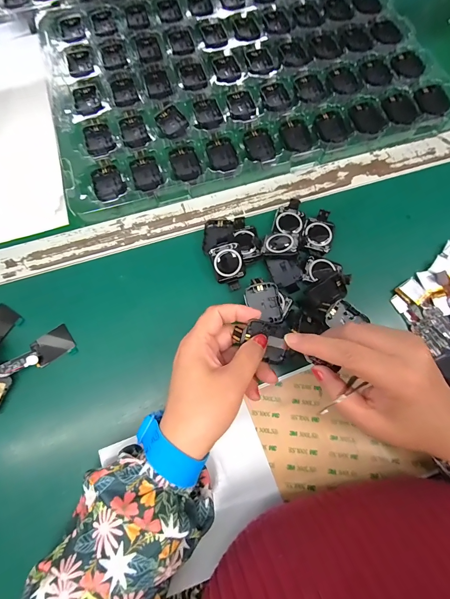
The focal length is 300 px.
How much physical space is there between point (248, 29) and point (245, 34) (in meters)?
0.012

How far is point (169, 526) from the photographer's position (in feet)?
0.635

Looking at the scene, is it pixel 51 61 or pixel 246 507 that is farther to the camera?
pixel 51 61

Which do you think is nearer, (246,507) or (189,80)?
(246,507)

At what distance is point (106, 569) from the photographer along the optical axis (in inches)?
7.54

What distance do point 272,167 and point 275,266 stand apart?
12.6cm

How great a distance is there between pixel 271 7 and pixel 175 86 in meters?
0.203

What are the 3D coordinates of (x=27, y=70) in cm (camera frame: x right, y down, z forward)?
(-27.1, -31.5, 39.4)

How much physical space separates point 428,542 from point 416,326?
0.583ft

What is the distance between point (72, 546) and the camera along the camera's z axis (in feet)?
0.682

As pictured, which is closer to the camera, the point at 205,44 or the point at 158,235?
the point at 158,235

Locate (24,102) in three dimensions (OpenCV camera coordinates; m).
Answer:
(-0.269, -0.265, 0.387)

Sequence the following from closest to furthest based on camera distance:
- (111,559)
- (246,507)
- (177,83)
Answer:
(111,559) → (246,507) → (177,83)

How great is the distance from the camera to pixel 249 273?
316mm

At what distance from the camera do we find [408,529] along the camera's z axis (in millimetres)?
228

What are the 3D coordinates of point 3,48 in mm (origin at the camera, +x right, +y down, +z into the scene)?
(-313, -354, 403)

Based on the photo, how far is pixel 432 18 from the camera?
1.764ft

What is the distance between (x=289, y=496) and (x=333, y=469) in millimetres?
46

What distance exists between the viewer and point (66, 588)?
192 millimetres

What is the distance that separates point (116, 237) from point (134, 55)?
0.270 meters

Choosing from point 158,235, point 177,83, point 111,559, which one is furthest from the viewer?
point 177,83

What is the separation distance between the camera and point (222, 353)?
0.871ft

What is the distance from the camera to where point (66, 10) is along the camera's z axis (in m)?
0.409
